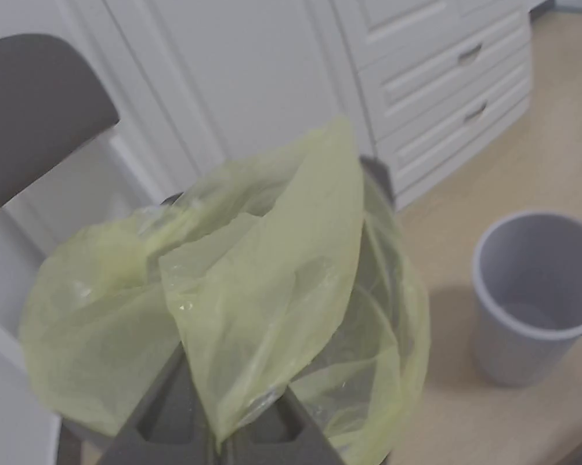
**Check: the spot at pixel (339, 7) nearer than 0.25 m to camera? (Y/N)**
N

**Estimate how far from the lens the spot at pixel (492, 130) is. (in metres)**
0.927

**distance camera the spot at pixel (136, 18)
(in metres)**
0.375

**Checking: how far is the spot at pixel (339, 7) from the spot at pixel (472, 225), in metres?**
0.630

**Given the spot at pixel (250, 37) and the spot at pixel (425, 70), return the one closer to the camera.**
spot at pixel (250, 37)

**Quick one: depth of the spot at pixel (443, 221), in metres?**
0.819

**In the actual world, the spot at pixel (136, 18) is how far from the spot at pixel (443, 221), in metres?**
0.873

